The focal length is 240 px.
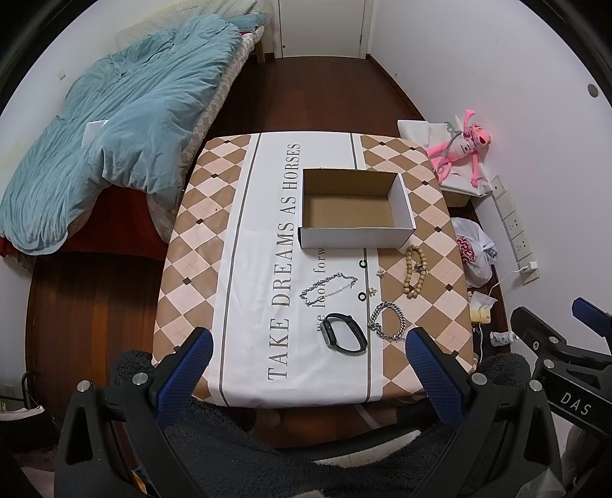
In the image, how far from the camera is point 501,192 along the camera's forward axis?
2.195ft

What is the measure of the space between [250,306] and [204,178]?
0.307 metres

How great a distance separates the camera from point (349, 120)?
3.995 feet

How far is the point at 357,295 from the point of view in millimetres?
365

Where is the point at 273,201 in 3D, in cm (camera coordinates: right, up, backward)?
(-6.6, 11.3, -43.4)

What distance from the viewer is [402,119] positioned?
1.259 metres

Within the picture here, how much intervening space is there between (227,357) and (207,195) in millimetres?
320

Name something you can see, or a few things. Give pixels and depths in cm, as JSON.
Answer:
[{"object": "tablecloth", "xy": [249, 287], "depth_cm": 36.8}]

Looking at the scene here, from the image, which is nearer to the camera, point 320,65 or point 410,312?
point 410,312

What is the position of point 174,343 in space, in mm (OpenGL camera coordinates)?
(-222, -138, -328)

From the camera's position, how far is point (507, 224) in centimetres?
66.3

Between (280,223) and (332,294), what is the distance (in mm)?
156

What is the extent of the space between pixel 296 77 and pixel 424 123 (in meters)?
1.204

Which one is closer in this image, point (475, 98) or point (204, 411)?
point (204, 411)

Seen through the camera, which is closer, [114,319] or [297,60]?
[114,319]

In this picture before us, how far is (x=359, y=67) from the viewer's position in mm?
1610

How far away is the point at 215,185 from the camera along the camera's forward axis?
451 mm

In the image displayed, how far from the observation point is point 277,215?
0.421 m
